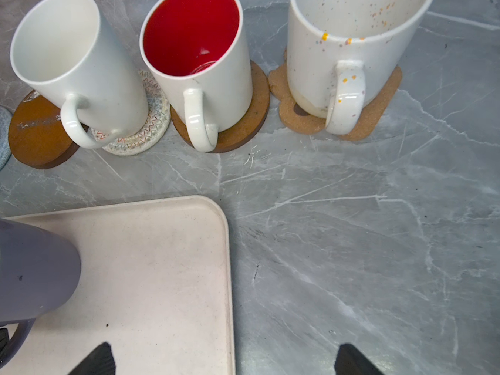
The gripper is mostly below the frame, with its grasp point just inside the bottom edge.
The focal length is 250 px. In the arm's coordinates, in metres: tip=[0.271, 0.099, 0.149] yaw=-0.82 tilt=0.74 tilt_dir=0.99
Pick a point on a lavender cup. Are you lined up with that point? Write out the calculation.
Lavender cup: pixel (27, 276)
Where the gripper would land if lowered vertically: (259, 312)
Gap right in the image ≈ -0.179 m
Gap up in the image ≈ 0.031 m
Image right, in the arm's axes = (cos(yaw), sin(yaw)) = (cos(-0.82), sin(-0.82)) = (0.682, -0.731)
Image up, in the arm's axes = (-sin(yaw), cos(yaw)) = (0.731, 0.682)
Move = gap right × image right + gap up × image up = -0.179 × (0.682, -0.731) + 0.031 × (0.731, 0.682) = (-0.099, 0.152) m
New position = tip + move = (0.271, 0.099) + (-0.099, 0.152) = (0.172, 0.251) m
Distance to move = √((-0.099)² + 0.152²) = 0.181 m
Lined up (within 0.02 m)? 0.181 ≥ 0.02, so no
